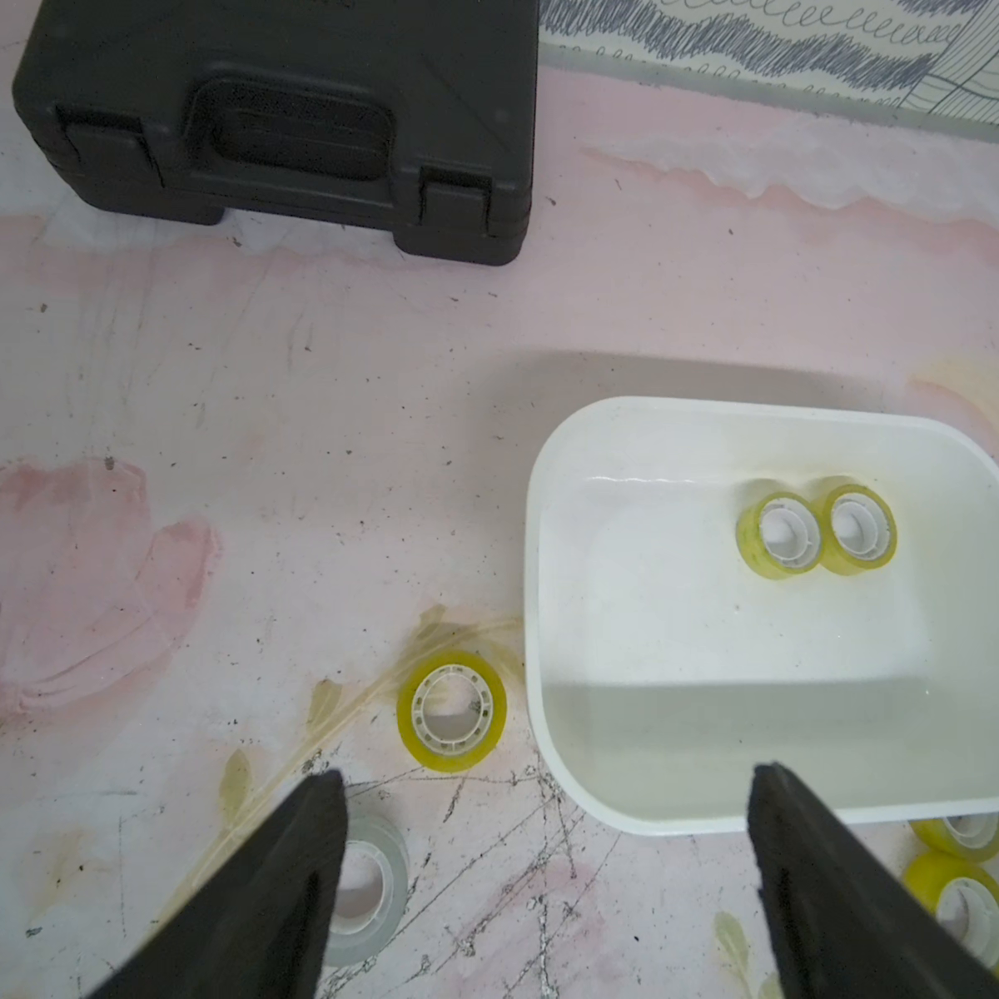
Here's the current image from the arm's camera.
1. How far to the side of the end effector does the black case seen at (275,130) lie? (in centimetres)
The side-to-side move that centers the gripper on the black case seen at (275,130) is 13.7 centimetres to the left.
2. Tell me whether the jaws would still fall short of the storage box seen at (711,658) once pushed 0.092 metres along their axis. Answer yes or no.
Yes
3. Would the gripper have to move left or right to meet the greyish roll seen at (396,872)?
With the gripper as reference, the greyish roll seen at (396,872) sits to the left.
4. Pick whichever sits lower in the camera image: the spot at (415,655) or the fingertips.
In the camera image, the fingertips appear lower than the spot at (415,655).
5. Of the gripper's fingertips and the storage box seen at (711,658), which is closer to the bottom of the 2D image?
The gripper's fingertips are closer to the bottom edge than the storage box seen at (711,658).
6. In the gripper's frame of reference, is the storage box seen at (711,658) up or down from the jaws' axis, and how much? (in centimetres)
The up/down move of the end effector in its own frame that lines it up with the storage box seen at (711,658) is 11.7 centimetres down.
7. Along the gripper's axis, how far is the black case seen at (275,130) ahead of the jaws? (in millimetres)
For the fingertips to be even with the black case seen at (275,130), the arm must advance 266 millimetres.
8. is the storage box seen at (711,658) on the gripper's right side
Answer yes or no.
Yes
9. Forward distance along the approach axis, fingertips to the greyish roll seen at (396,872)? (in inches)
Looking down the gripper's axis, the fingertips are behind the greyish roll seen at (396,872) by 2.9 inches.
